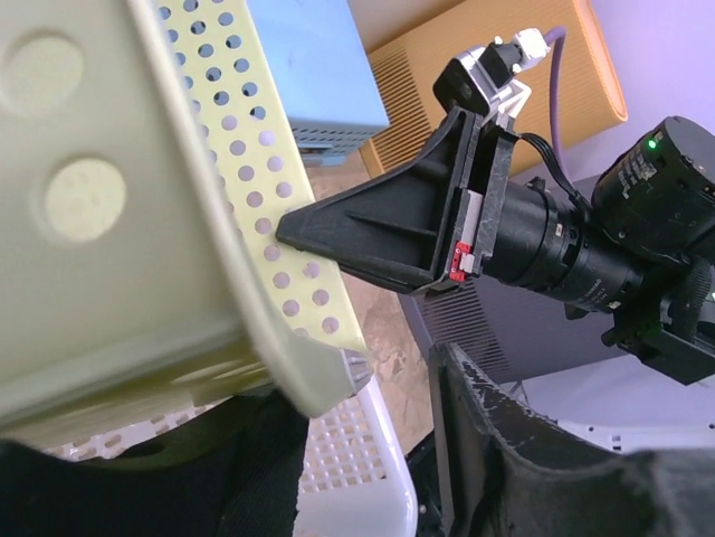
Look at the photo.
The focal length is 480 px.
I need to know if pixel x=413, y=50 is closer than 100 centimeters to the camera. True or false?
true
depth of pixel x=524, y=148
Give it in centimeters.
56.4 centimeters.
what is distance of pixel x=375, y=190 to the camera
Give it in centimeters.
About 25.0 centimeters.
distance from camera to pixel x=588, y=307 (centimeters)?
I'd estimate 28.2 centimeters.
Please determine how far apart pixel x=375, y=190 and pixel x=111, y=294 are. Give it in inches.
Around 7.0 inches.
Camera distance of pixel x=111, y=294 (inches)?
Maybe 3.4 inches.
